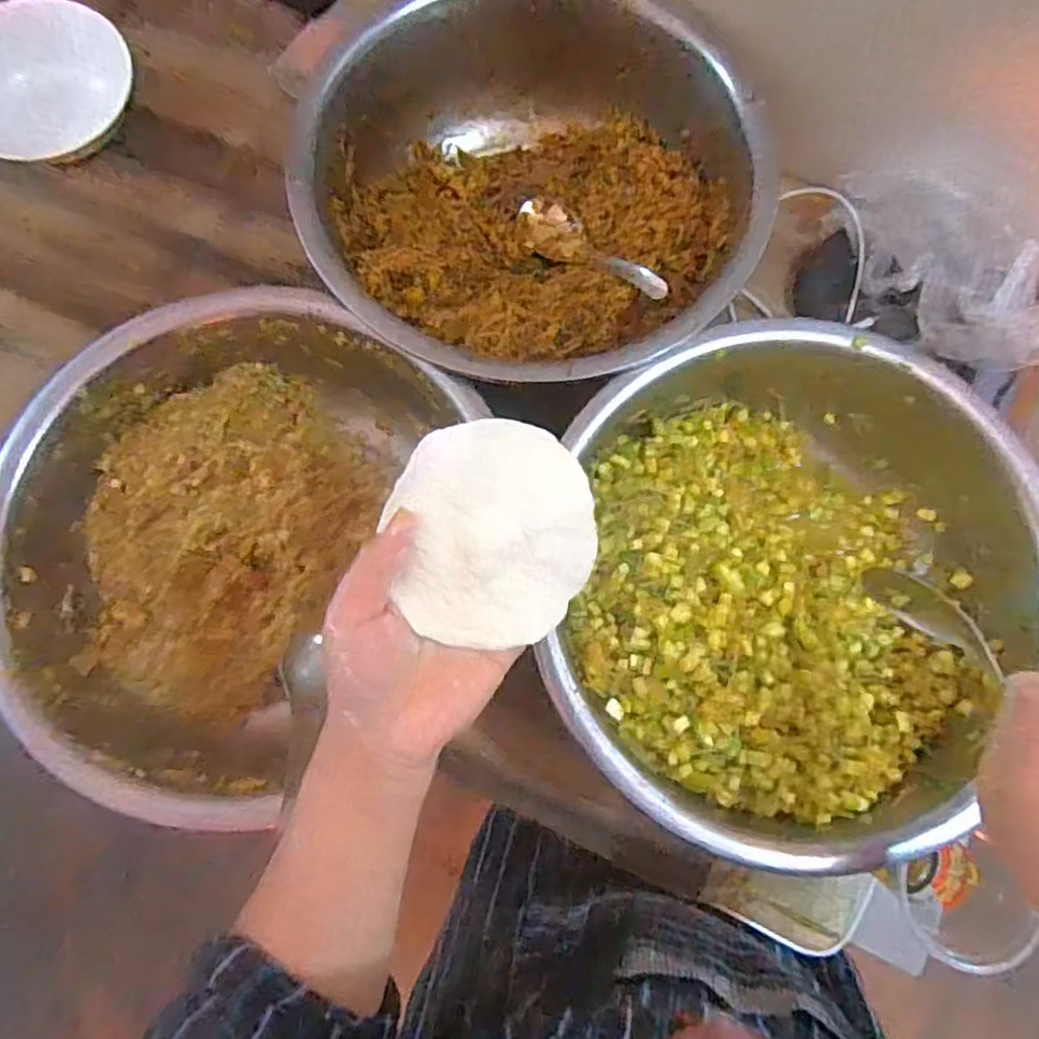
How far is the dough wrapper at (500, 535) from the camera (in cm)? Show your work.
Edge pixels: (487, 419), (487, 652)
Actual span parallel to the image plane: about 11.2 cm
Span in the image = 652 - 419 = 233 px
Focal length: about 690 px
Distance from the camera = focal length * actual span / span in the image = 690 * 11.2 / 233 = 33.2 cm
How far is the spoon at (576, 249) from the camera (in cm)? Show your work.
Edge pixels: (523, 202), (663, 301)
Actual span parallel to the image plane: about 14.2 cm
Span in the image = sqrt((663 - 523)^2 + (301 - 202)^2) = 171 px
Distance from the camera = focal length * actual span / span in the image = 690 * 14.2 / 171 = 57.3 cm
